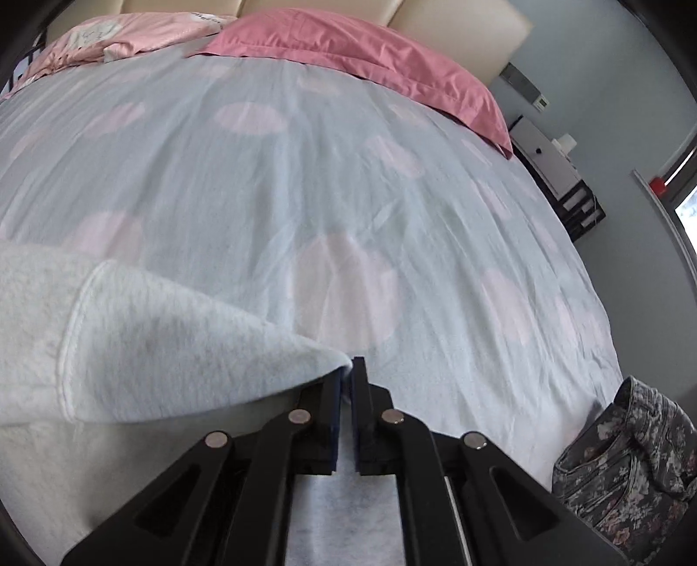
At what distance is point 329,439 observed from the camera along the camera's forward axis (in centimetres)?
7.0

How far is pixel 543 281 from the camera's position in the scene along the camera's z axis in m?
0.254

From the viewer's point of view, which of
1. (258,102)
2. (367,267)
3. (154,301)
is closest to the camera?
(154,301)

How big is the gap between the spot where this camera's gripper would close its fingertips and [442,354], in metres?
0.058

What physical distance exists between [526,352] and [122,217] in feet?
0.990

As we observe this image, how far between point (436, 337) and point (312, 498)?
0.110 m

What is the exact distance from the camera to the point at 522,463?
12.6cm

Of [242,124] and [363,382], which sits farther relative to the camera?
[242,124]

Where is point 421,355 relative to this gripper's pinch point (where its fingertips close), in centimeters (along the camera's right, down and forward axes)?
(4.1, -0.1, 1.0)

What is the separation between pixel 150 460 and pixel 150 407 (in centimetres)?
2.3

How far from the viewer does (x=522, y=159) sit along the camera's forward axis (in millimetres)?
882

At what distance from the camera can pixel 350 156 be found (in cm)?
21.1

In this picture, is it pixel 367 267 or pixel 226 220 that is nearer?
pixel 226 220

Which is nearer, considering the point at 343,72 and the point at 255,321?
the point at 255,321

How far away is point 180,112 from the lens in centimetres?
16.9

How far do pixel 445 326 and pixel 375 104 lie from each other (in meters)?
0.342

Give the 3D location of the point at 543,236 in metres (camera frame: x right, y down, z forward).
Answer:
(0.322, -0.090, 0.337)

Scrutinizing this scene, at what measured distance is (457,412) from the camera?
0.427 ft

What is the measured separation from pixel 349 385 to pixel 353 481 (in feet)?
0.148

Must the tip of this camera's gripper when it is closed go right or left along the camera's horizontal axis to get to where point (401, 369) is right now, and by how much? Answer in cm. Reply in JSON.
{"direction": "right", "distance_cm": 2.8}

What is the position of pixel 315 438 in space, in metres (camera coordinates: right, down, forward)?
(-0.009, 0.045, 0.072)

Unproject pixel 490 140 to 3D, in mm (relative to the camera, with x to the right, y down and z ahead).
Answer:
(348, -364, 495)

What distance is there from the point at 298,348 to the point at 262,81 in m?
0.335

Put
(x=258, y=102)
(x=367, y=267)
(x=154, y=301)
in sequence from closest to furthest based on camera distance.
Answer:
(x=154, y=301)
(x=367, y=267)
(x=258, y=102)

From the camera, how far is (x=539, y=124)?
85.8cm

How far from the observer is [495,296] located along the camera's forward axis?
19.4cm

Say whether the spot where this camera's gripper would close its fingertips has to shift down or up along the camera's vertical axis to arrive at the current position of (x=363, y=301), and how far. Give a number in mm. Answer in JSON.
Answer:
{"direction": "up", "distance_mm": 31}
